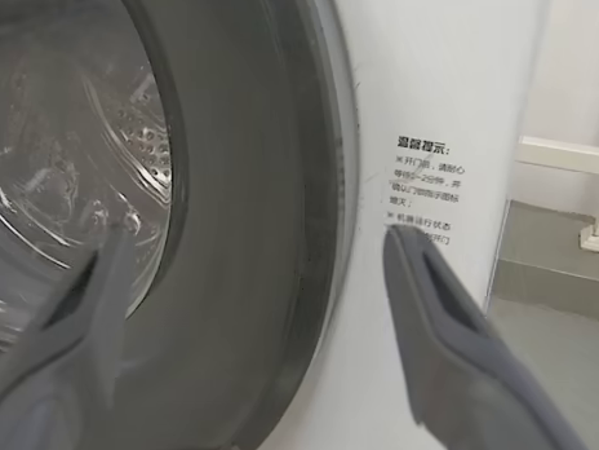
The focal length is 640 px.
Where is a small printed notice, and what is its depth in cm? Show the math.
Pixel: (425, 184)
Edge pixels: (389, 182), (460, 197)
Span in the image = √((460 - 389)² + (197 - 182)²) = 73 px
Physical span ≈ 3.1 cm
Depth = focal length × physical span / span in the image = 640 × 3.1 / 73 = 27.2 cm
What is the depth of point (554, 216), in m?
1.24
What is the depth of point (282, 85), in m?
0.25
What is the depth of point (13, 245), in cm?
47.3
